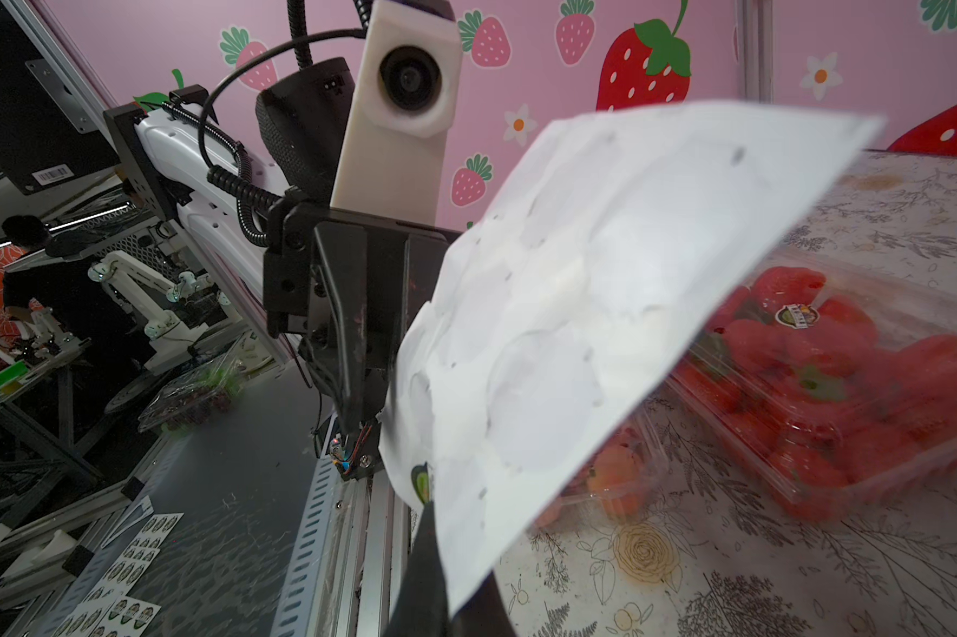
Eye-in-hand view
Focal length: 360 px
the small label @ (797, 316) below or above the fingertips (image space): above
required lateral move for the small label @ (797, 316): right
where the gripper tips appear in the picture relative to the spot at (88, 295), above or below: below
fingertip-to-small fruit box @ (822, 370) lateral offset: right 243 millimeters
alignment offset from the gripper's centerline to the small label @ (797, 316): right 235 millimeters, down 21 millimeters
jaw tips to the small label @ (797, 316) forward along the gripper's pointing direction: 159 millimeters
